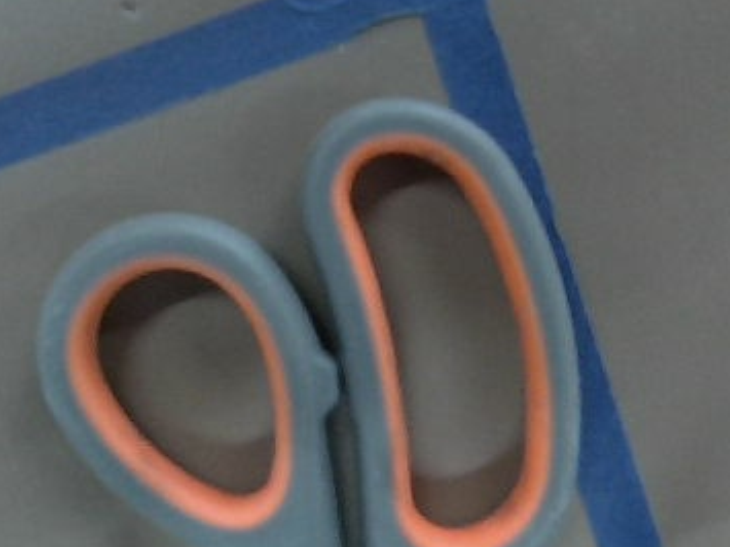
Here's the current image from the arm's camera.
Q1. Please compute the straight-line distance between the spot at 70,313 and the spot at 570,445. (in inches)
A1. 3.1 in.

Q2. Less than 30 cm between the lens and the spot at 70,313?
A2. Yes.

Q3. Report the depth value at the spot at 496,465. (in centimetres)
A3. 15.0 cm.

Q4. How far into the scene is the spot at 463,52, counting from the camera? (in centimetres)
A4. 14.6 cm.

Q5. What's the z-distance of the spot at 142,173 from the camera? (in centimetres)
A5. 14.6 cm.

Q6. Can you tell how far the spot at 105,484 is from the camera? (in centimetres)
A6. 14.9 cm.

